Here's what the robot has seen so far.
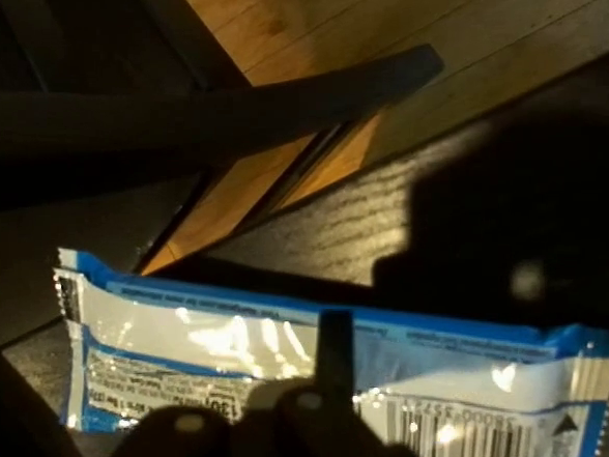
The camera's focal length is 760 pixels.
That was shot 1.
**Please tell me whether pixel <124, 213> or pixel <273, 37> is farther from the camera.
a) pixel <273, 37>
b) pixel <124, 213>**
a

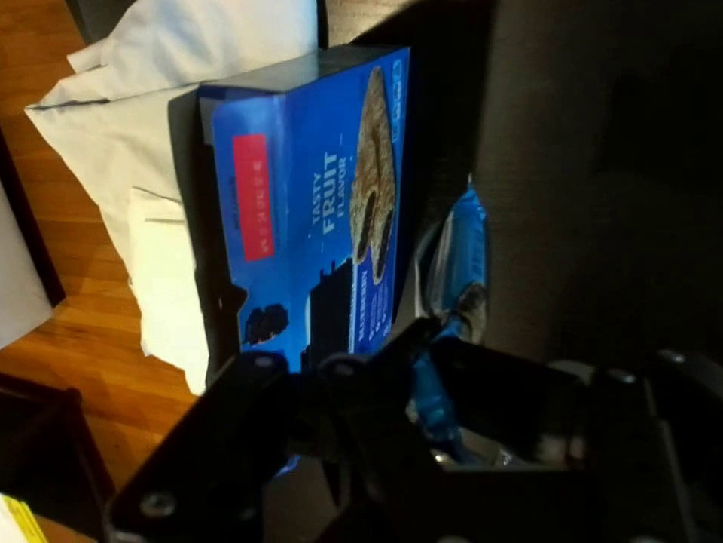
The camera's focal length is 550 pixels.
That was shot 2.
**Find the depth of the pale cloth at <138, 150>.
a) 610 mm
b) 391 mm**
b

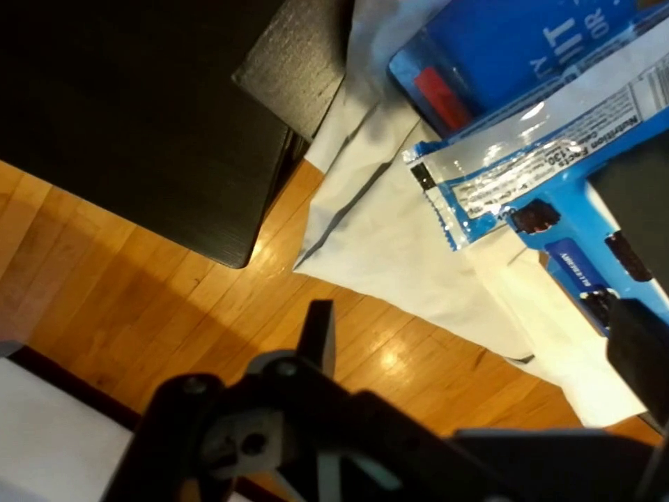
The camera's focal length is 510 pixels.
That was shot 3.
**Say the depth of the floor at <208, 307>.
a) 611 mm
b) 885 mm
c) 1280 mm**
c

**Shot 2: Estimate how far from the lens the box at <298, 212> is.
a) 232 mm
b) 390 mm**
a

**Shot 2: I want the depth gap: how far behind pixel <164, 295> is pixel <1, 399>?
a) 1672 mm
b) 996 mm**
a

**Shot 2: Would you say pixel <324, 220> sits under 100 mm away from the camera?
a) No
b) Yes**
a

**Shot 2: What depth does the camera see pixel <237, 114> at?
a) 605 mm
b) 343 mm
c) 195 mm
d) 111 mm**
c

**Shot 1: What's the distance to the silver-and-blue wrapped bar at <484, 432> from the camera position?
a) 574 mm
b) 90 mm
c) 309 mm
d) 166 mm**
d

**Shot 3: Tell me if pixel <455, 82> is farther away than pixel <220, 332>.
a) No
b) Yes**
a

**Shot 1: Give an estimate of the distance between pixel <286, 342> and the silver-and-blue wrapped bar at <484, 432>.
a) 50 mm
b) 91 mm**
a

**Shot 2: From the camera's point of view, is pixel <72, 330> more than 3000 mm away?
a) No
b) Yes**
a

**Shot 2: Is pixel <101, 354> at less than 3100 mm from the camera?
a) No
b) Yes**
b

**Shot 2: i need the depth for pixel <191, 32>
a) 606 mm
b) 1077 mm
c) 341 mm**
c

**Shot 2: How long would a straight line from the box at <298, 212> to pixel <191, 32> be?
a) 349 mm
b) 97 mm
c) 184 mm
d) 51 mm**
c

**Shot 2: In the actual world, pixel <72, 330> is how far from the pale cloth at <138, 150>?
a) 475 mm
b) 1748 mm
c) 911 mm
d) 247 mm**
b

